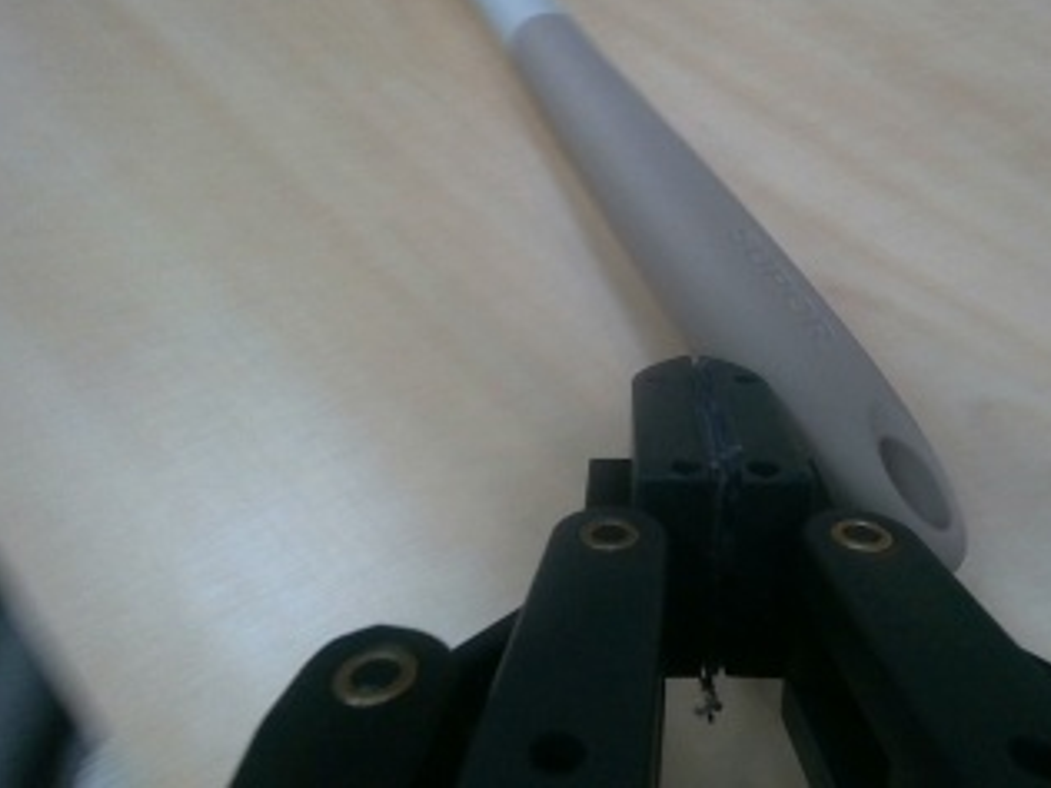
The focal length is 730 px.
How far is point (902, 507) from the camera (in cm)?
8.3
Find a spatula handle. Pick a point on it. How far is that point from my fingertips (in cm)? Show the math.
Where the fingertips would meet: pixel (678, 430), depth ≈ 11.2 cm
Spatula handle: pixel (700, 224), depth ≈ 9.8 cm
Ahead = object depth - fingertip depth = 9.8 - 11.2 = -1.4 cm
Right of the fingertips ≈ 0.2 cm
Down from the fingertips ≈ -2.9 cm
Total distance = √(ahead² + right² + down²) = √((-1.4)² + 0.2² + (-2.9)²) = 3.2 cm
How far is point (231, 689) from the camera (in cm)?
10.5
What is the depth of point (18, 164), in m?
0.149
